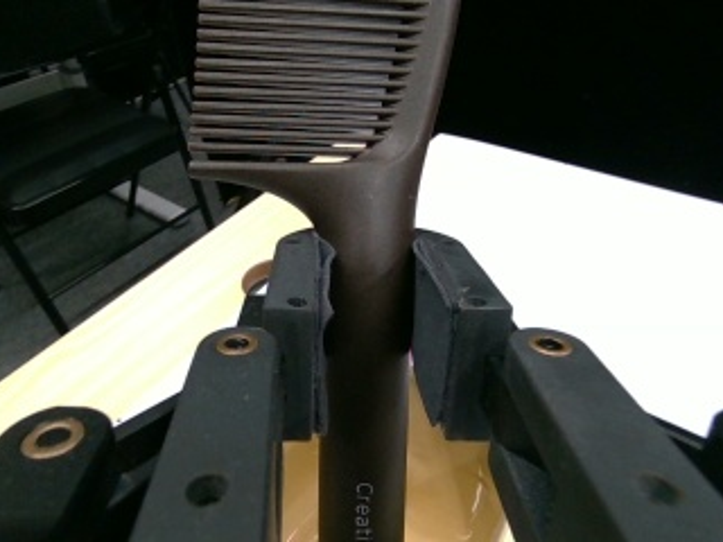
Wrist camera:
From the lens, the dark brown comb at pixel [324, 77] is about 9.7 cm away.
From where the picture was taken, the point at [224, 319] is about 33.7 cm away.
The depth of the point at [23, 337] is 110.4 cm.
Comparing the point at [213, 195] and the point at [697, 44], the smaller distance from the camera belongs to the point at [697, 44].
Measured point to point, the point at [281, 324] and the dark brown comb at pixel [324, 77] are 5.1 cm apart.
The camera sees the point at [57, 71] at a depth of 129.6 cm.
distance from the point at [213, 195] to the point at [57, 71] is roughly 53.3 cm
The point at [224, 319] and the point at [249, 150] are 25.7 cm apart.
